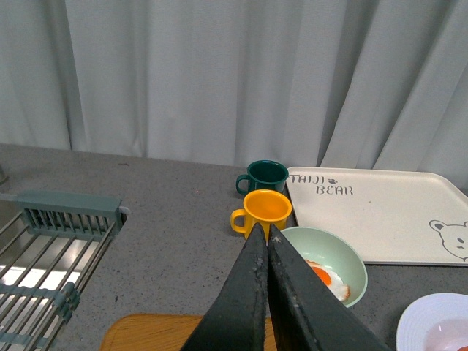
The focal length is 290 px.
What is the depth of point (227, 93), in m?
0.590
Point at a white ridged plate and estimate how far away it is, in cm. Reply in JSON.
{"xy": [433, 325], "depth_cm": 34.9}
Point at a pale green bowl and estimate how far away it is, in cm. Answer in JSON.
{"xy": [317, 245], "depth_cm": 43.4}
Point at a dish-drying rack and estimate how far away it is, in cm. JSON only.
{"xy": [57, 238], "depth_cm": 53.4}
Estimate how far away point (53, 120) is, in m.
0.667
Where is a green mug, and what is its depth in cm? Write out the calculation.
Position in the image: (265, 173)
Endpoints: (237, 178), (288, 175)
Size in pixels = √((288 − 237)² + (178 − 175)²) = 51 px
Physical size ≈ 9.5 cm
Depth = focal length × physical size ÷ size in pixels = 290 × 9.5 ÷ 51 = 54.0 cm
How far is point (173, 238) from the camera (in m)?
0.484
